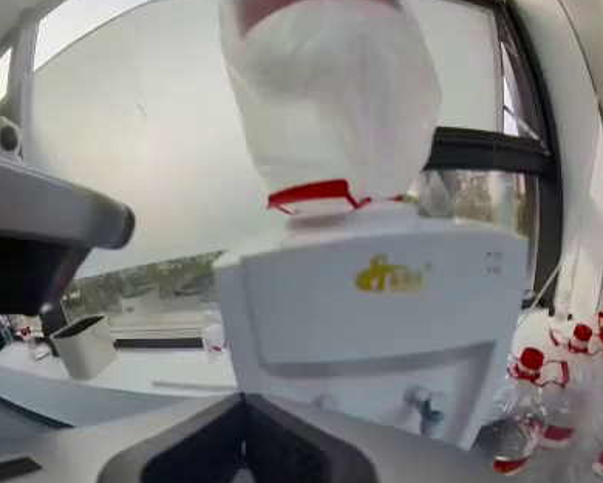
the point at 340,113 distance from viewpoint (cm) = 21.1
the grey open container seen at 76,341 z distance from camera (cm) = 55.7
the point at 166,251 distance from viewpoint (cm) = 86.9
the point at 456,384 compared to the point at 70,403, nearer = point at 456,384
